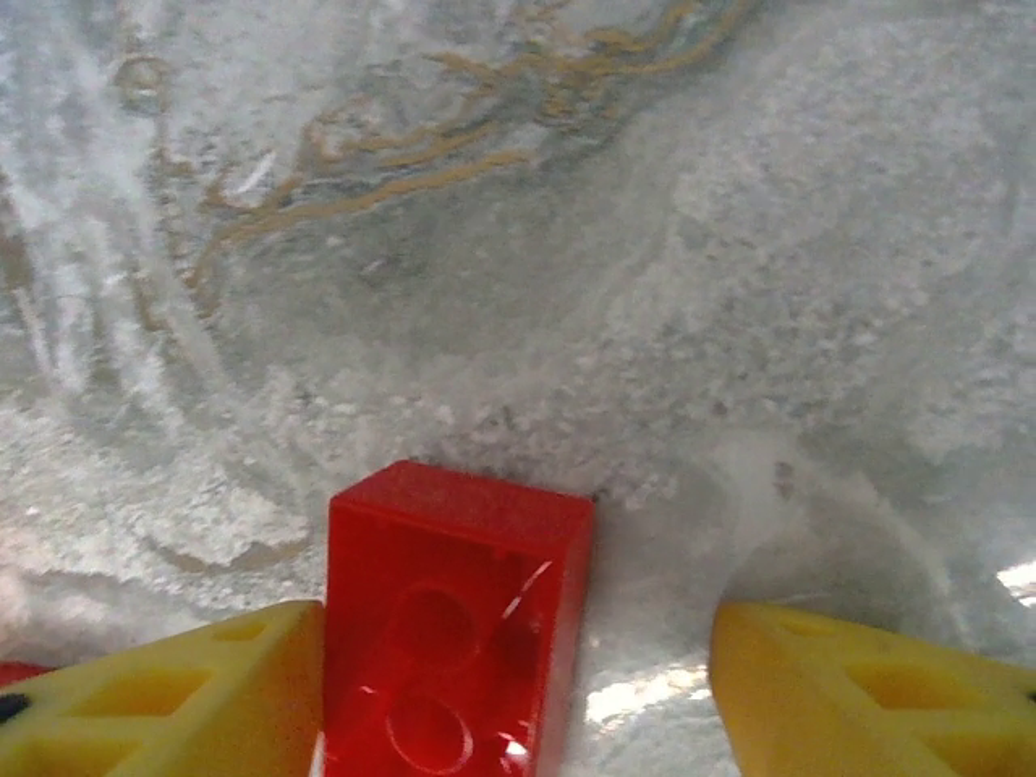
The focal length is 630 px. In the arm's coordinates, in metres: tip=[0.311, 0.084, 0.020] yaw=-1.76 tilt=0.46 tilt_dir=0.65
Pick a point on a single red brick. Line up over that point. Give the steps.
Single red brick: pixel (455, 622)
Spot straight below the gripper: (527, 628)
Gap right in the picture ≈ -0.005 m
Gap up in the picture ≈ 0.007 m
Picture right, in the arm's axes = (cos(yaw), sin(yaw)) = (cos(-1.76), sin(-1.76)) = (-0.188, -0.982)
Picture up, in the arm's axes = (-sin(yaw), cos(yaw)) = (0.982, -0.188)
Move = gap right * picture right + gap up * picture up = -0.005 * (-0.188, -0.982) + 0.007 * (0.982, -0.188) = (0.008, 0.004) m
New position = tip + move = (0.311, 0.084) + (0.008, 0.004) = (0.319, 0.088) m
Distance to move = sqrt(0.008^2 + 0.004^2) = 0.009 m
Lined up before the move (within 0.02 m)? 0.009 < 0.02, so yes
